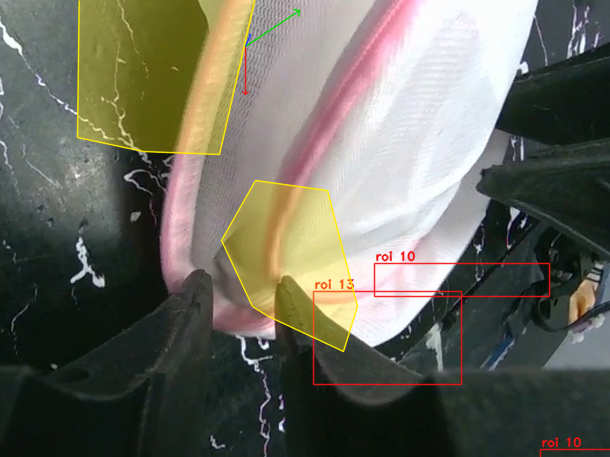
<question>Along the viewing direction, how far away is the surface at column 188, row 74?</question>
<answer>About 145 mm.</answer>
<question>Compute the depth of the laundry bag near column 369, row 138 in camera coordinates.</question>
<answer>About 144 mm.</answer>
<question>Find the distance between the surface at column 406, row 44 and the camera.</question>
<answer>About 133 mm.</answer>
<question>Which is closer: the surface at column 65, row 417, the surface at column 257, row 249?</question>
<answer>The surface at column 65, row 417.</answer>
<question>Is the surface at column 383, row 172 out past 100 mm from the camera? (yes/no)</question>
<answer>Yes.</answer>
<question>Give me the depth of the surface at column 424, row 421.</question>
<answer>About 39 mm.</answer>
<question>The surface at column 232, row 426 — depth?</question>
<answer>About 185 mm.</answer>
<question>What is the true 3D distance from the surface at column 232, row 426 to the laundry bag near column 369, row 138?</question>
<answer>About 117 mm.</answer>
